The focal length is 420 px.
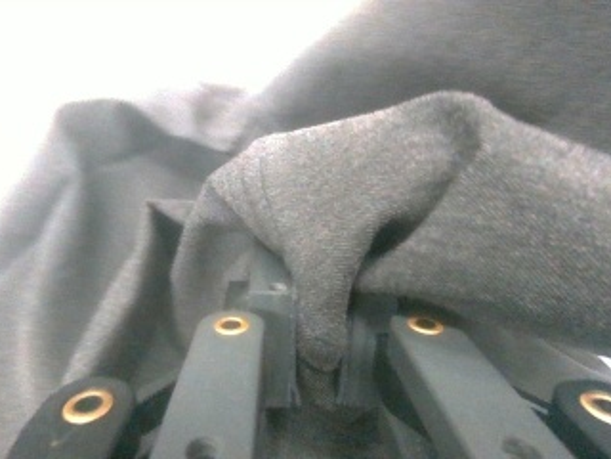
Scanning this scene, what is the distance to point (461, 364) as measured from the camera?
0.06m

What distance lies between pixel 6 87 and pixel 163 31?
0.15m

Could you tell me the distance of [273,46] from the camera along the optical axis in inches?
13.23

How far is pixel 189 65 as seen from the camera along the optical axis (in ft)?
1.09

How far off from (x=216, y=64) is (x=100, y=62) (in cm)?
11.0

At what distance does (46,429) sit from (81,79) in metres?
0.36

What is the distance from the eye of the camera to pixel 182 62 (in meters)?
0.34

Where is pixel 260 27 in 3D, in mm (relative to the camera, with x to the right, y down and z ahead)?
(-39, -172, 351)

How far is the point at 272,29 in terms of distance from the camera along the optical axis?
0.35 meters

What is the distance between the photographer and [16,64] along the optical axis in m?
0.36

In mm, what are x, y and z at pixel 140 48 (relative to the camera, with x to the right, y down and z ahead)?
(-146, -159, 353)

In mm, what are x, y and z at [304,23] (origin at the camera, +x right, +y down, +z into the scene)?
(-2, -172, 348)

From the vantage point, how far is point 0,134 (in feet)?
1.03

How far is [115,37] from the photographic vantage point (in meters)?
0.37

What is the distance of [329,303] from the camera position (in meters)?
0.08

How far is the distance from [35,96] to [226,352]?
0.38 m
